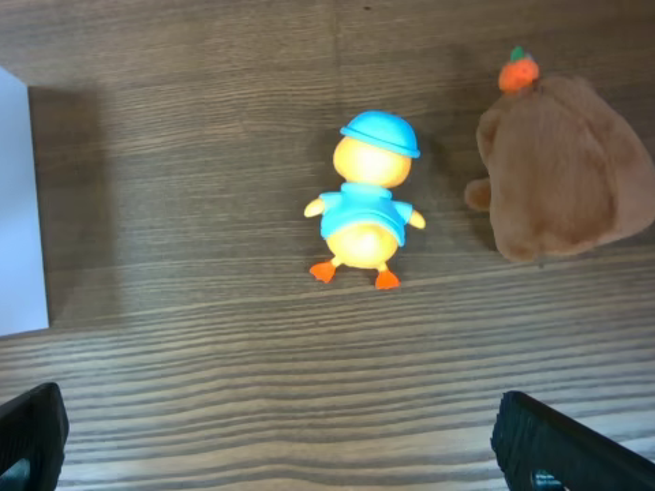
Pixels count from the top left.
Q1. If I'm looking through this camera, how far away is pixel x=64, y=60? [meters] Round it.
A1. 0.33

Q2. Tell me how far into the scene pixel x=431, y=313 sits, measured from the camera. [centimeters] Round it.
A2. 32

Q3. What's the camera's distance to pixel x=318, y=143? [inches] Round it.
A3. 13

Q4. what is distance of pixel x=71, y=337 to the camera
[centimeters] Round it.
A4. 31

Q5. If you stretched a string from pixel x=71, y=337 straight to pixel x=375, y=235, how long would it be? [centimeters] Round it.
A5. 23

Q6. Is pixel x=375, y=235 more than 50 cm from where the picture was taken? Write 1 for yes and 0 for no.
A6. 0

